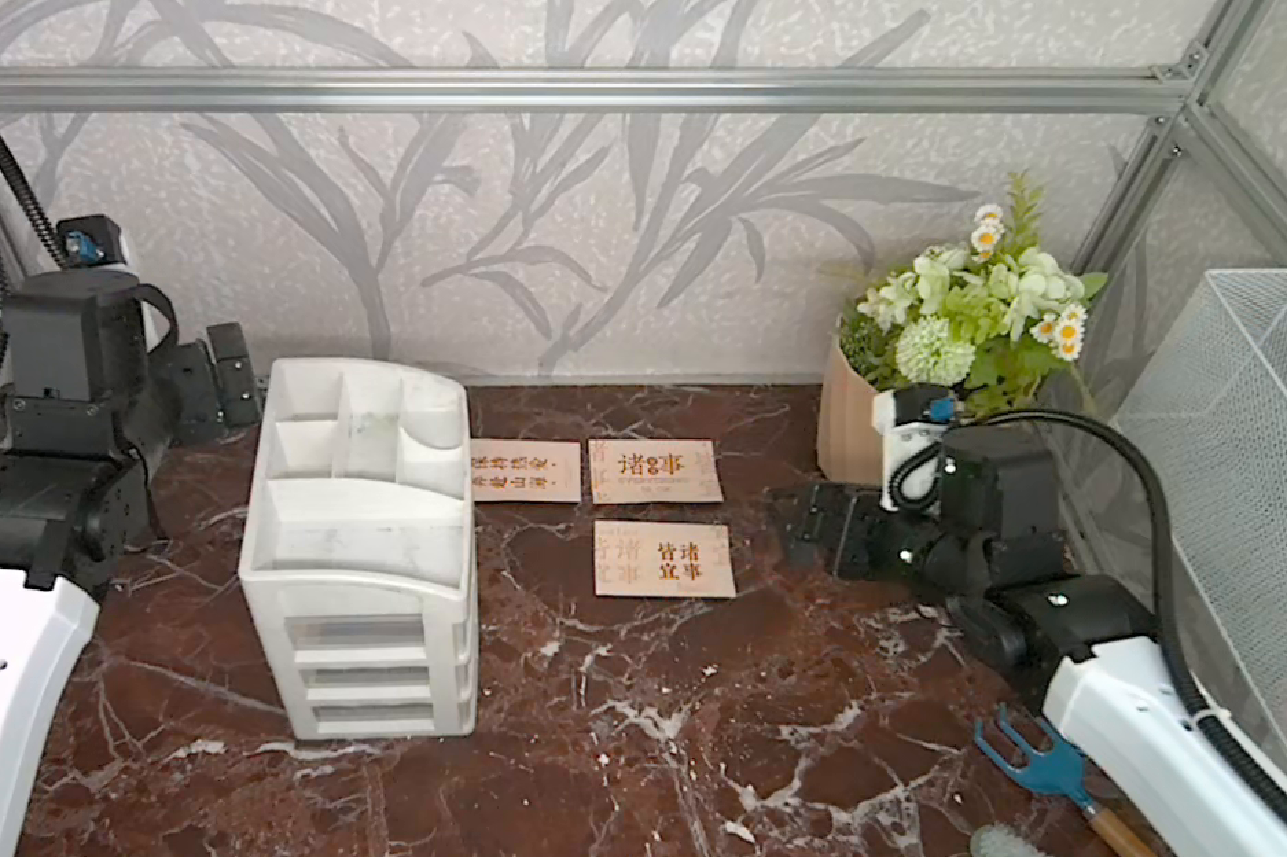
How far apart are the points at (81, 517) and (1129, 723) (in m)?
0.529
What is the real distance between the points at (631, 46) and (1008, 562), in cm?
60.0
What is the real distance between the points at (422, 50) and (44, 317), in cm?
58.9
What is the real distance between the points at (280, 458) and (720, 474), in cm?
51.2
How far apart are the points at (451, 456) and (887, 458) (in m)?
0.360
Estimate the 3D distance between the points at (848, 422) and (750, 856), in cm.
43.8
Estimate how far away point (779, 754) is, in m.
0.936
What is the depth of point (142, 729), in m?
0.949
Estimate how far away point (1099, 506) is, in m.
1.159
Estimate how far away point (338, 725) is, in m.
0.933
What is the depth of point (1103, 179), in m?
1.061
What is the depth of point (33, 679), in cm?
44.9
